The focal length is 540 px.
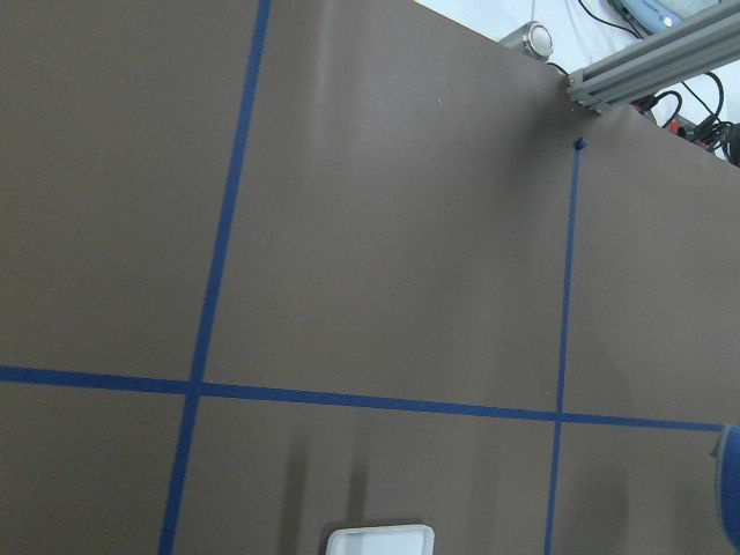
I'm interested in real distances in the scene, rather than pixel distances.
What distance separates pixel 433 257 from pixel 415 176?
0.265ft

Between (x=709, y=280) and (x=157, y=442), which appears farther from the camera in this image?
(x=709, y=280)

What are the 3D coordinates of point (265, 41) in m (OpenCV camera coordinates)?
(-0.090, -0.204, 0.457)

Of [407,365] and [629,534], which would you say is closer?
[407,365]

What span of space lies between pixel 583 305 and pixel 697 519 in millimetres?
360

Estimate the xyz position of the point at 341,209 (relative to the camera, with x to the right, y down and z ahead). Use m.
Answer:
(-0.026, -0.064, 0.482)

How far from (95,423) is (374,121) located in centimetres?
34.2

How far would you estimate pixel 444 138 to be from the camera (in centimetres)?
54.7

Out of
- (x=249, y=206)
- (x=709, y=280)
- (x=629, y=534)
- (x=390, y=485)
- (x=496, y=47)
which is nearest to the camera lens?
(x=249, y=206)

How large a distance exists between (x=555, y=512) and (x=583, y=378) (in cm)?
15.2

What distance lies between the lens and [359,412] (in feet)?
1.56

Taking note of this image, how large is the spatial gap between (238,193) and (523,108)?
0.35m

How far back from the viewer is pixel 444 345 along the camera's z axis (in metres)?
0.53

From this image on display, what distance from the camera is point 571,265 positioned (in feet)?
2.06

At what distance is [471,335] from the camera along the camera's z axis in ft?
1.79

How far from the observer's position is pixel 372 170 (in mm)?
501

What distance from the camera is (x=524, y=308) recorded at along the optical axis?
586 millimetres

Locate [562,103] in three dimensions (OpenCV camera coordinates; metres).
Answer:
(0.228, -0.210, 0.638)

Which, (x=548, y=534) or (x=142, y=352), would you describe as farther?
(x=548, y=534)

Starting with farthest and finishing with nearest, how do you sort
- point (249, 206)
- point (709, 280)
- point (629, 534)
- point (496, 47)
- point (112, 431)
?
point (709, 280)
point (629, 534)
point (496, 47)
point (249, 206)
point (112, 431)

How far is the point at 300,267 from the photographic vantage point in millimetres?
458

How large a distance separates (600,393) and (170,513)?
48.7 centimetres

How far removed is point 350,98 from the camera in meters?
0.49
